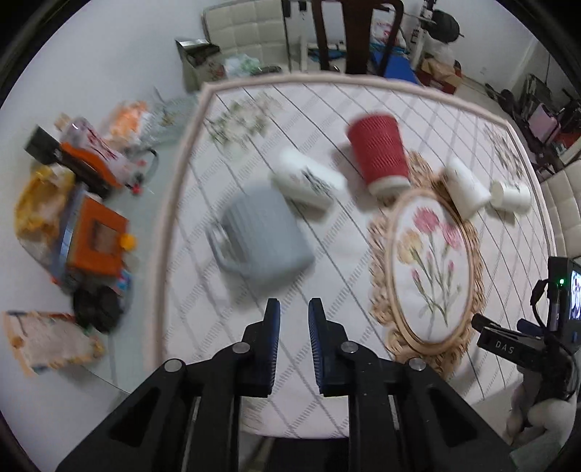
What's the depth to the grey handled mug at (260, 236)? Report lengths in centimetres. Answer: Close to 24 centimetres.
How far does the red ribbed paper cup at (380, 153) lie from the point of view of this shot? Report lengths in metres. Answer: It's about 0.26 metres away.
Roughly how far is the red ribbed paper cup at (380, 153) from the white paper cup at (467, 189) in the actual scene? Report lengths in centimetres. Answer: It's about 15 centimetres.
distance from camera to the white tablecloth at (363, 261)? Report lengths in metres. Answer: Close to 0.29 metres.
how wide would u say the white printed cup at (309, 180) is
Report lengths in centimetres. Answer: 6 centimetres wide.
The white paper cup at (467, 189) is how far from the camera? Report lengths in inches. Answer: Maybe 10 inches.
